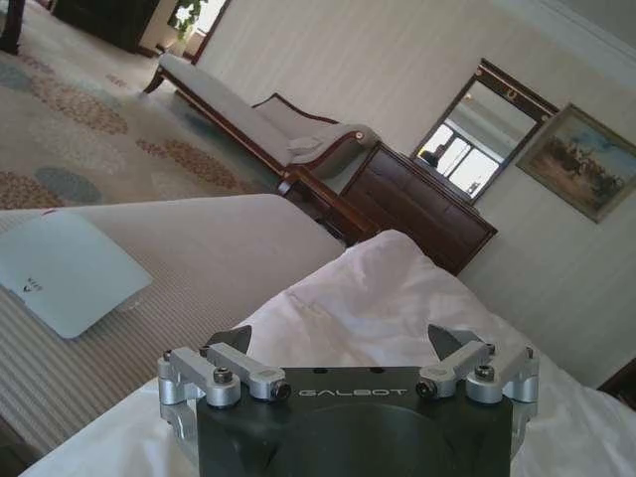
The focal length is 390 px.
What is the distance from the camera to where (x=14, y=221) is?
625 mm

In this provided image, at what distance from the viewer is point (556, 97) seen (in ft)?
10.277

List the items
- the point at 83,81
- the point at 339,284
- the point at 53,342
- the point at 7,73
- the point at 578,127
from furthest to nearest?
the point at 578,127 → the point at 83,81 → the point at 7,73 → the point at 339,284 → the point at 53,342

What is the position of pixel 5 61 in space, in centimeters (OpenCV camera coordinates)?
(-173.7, -100.4, 214.5)

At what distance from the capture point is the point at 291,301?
23.48 inches

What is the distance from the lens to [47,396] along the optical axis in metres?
0.442

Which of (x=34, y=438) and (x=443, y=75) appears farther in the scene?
(x=443, y=75)

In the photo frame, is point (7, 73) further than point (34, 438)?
Yes

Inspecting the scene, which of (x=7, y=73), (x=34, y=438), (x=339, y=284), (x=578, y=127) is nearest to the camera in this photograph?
(x=34, y=438)

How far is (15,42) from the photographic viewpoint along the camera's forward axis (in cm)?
223.9

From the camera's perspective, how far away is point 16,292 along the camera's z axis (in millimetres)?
519

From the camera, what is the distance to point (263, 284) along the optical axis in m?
0.974

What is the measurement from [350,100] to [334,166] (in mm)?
764

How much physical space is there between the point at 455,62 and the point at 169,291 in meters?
3.369

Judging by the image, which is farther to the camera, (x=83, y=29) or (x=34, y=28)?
(x=83, y=29)

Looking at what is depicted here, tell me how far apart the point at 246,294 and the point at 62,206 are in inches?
40.34

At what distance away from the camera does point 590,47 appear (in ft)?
9.916

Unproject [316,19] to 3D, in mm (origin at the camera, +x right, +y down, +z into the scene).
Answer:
(-36, -2063, 3589)

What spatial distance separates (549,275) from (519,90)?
1561mm

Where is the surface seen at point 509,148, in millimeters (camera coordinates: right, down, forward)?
(1582, -793, 3266)

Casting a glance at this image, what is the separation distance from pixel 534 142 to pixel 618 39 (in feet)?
2.888

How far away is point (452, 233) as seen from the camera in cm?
304.0

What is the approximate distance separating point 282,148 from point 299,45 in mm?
1223
